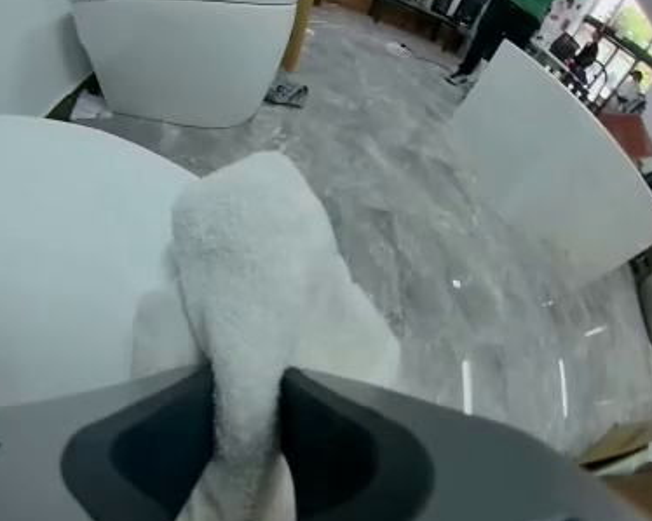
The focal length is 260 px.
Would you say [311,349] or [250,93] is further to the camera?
[250,93]

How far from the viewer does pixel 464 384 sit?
719 millimetres

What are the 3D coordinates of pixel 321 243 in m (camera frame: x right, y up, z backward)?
(-0.002, 0.007, -0.116)

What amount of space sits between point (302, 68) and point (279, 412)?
1559 millimetres

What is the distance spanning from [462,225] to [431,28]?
3.312 meters

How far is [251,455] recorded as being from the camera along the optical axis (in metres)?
0.093

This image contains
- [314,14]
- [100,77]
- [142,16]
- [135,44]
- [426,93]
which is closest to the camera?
[142,16]

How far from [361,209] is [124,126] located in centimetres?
87.1

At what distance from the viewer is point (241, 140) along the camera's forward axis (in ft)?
2.666

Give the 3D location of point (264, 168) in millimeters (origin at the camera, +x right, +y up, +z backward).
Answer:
(-26, 41, -109)

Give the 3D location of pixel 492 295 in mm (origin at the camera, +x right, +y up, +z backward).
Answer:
(588, -125, -913)

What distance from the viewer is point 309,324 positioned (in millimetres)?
112

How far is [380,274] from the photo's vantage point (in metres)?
0.762

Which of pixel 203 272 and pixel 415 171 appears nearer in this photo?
pixel 203 272

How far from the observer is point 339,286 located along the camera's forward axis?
0.123 metres

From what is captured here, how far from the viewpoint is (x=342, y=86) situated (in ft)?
4.085

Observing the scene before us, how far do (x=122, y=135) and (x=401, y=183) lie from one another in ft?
3.351

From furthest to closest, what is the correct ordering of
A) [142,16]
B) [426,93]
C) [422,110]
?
[426,93]
[422,110]
[142,16]

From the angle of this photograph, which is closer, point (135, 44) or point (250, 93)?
point (135, 44)

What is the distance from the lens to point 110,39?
1.431 ft

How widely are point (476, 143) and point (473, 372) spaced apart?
3.454 feet

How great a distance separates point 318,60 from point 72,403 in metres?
1.786

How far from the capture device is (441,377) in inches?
27.58
